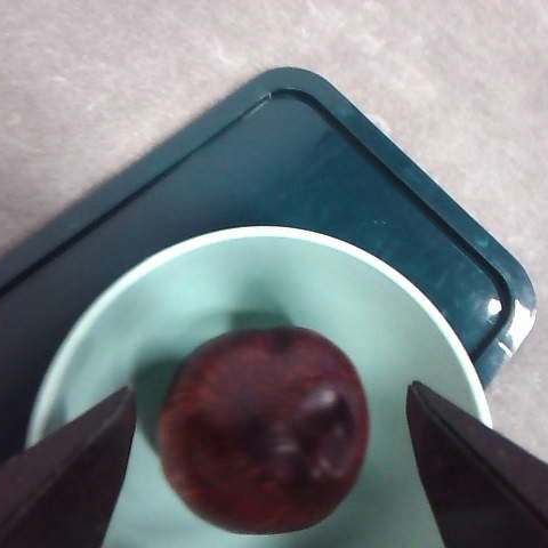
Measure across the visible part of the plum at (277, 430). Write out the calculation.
Physical size ≈ 5.9 cm
Edge pixels: (158, 430), (369, 430)
Size in the image = 369 - 158 = 211 px
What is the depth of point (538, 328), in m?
0.23
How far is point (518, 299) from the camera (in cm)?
22.5
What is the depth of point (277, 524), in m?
0.13
